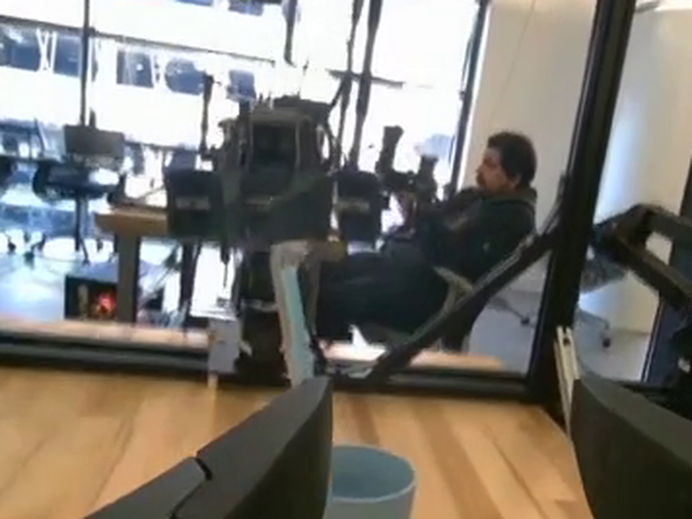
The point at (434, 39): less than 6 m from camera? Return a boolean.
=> true
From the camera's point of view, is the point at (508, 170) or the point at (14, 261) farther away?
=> point at (14, 261)
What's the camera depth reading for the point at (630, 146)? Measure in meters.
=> 3.85
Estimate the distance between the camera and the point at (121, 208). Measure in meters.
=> 2.08
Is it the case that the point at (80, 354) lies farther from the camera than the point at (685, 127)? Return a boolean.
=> false
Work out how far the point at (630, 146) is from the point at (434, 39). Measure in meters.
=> 1.40
